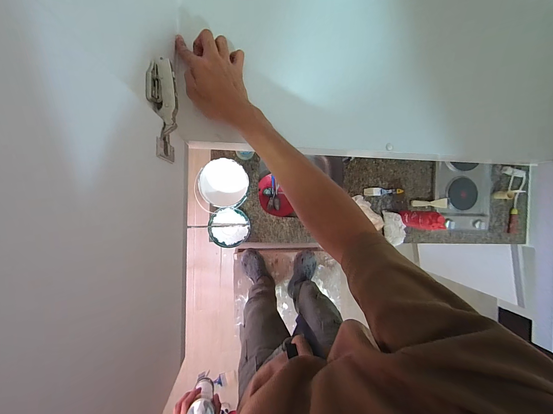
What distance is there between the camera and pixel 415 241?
1202 mm

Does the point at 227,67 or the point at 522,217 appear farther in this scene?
the point at 522,217

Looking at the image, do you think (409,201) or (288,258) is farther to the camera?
(288,258)

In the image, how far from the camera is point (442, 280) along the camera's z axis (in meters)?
1.870

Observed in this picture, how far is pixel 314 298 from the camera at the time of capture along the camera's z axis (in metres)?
0.885

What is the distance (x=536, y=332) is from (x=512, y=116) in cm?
46.5

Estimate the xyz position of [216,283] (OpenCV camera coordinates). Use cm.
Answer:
(-47.8, 61.3, 202.4)

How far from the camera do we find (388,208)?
1154 mm

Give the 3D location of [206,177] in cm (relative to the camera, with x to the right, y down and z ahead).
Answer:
(-26.7, -11.3, 95.6)

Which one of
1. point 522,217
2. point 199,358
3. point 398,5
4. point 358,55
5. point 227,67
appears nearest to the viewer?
point 227,67

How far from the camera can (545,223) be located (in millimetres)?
515

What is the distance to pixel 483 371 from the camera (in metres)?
0.187

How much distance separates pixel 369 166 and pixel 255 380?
0.956 metres

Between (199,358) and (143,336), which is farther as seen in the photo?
(199,358)

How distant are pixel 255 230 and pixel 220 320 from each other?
1295 millimetres

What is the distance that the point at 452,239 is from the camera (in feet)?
3.943

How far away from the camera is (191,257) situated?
1928 mm

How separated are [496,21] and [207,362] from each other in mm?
2393

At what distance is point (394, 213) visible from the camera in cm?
113.4

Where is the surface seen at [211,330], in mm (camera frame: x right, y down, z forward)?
(-515, 983, 1998)

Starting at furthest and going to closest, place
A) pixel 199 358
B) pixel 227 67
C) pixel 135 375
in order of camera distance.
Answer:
pixel 199 358, pixel 227 67, pixel 135 375

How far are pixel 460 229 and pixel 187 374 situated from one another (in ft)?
6.637

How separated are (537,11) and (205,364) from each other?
242.3cm
